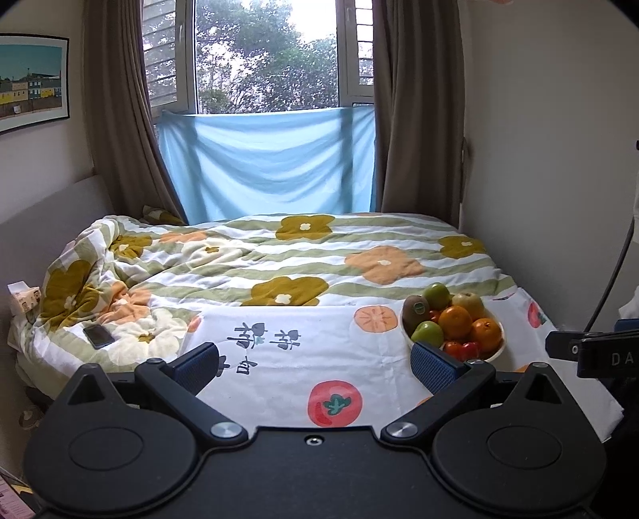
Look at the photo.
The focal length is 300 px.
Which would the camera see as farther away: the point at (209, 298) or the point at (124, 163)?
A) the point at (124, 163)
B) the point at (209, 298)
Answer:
A
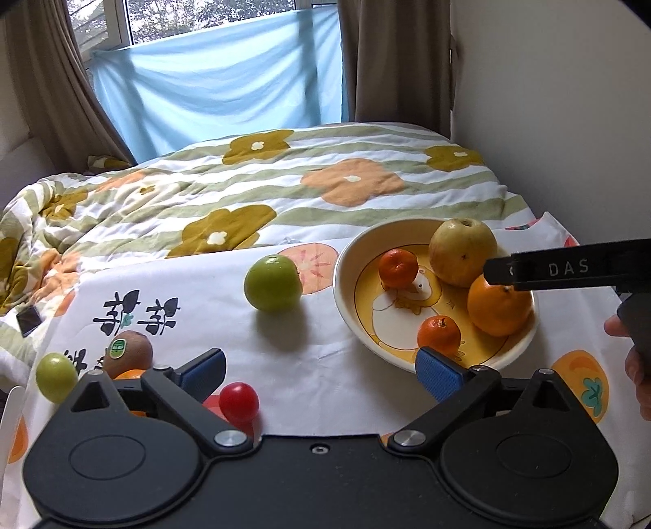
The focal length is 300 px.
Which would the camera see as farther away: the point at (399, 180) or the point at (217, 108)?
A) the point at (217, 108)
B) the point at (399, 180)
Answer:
A
